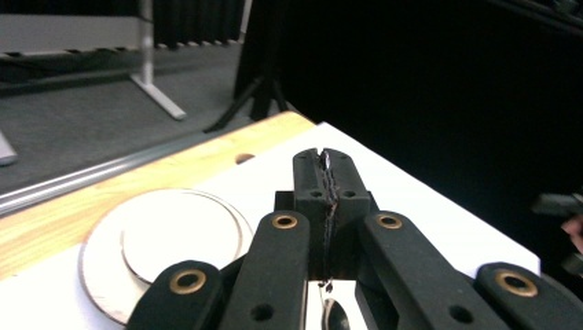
* **the bowl seen at x=183, y=238 range from camera:** 13.2 inches
* **range to the point at x=326, y=217:** 3.2 inches
* **the point at x=70, y=239 camera range:** 13.9 inches
* **Euclidean the bowl seen at x=183, y=238–the point at x=499, y=189:** 43.3 inches
* **distance from camera to the point at x=319, y=61:** 55.6 inches
* **depth reading for the point at x=327, y=15:** 52.0 inches
* **the point at x=326, y=217 → the point at x=327, y=15 length:** 56.0 inches
* **true distance the point at x=443, y=135 to the point at x=114, y=147:** 54.0 inches
